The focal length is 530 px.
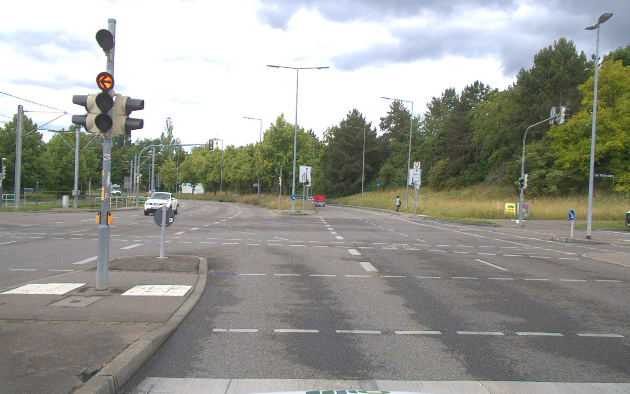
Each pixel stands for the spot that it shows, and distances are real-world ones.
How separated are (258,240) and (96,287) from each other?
9659 millimetres

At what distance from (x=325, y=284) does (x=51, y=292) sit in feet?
14.0

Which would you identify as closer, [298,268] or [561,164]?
[298,268]

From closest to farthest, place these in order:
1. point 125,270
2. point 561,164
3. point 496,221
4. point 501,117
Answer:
point 125,270 < point 496,221 < point 561,164 < point 501,117

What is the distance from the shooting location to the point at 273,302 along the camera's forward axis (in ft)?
24.7

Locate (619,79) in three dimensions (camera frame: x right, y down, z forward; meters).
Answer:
(27.39, -10.00, 48.54)

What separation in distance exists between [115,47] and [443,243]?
13149 millimetres

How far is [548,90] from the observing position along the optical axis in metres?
52.8

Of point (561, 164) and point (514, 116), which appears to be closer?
point (561, 164)

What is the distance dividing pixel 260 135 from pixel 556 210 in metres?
43.6

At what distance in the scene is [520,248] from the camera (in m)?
16.6

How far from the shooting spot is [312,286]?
8929mm

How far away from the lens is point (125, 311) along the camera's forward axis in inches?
262

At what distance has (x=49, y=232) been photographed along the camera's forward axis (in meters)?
19.8

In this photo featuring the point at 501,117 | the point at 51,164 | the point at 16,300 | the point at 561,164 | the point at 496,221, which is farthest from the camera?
the point at 51,164

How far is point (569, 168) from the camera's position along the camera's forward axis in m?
47.9

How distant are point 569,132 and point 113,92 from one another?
49.2 metres

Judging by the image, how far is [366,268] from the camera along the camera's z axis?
11098 mm

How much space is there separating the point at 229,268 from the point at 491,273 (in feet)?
17.6

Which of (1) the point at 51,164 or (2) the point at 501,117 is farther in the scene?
(1) the point at 51,164

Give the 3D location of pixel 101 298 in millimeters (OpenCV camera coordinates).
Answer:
(-3079, 1402, 7447)

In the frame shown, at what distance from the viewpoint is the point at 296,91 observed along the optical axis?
4272 cm

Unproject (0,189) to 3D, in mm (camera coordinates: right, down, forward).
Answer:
(-45637, -625, 75565)
